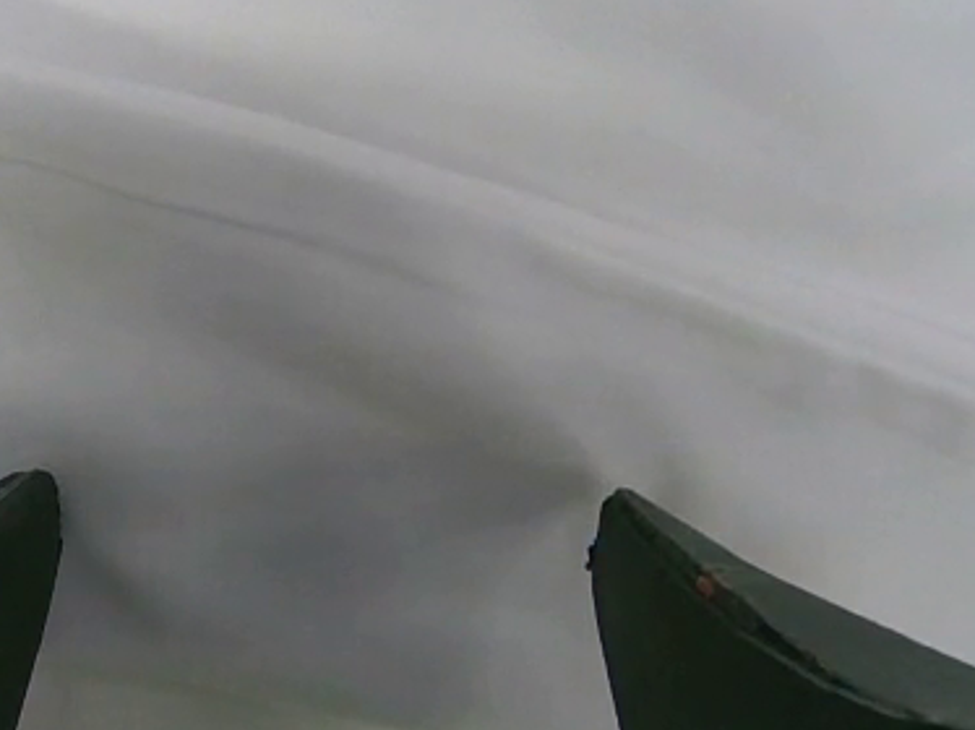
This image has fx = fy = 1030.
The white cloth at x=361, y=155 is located 49 millimetres from the end effector's fingertips.
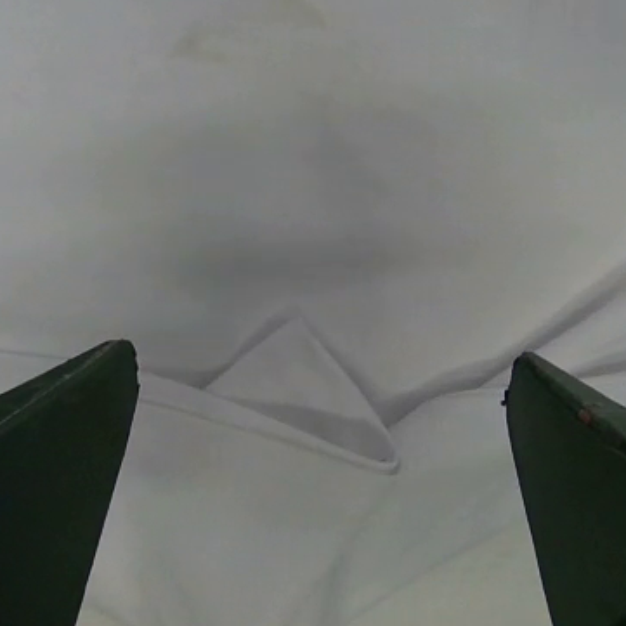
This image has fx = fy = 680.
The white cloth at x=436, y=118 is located 114 millimetres from the end effector's fingertips.
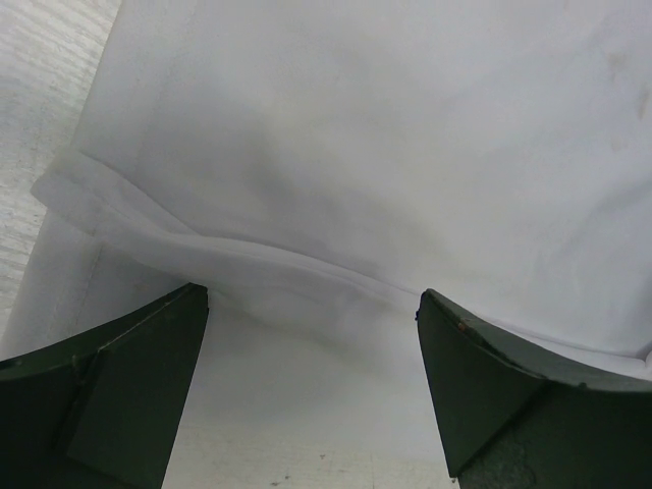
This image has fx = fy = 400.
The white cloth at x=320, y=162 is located 52 millimetres from the end effector's fingertips.
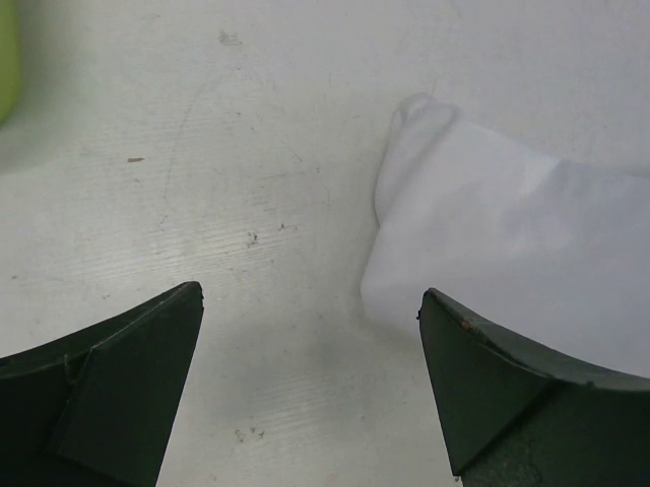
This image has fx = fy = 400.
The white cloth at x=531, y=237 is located 289 millimetres from the end effector's fingertips.
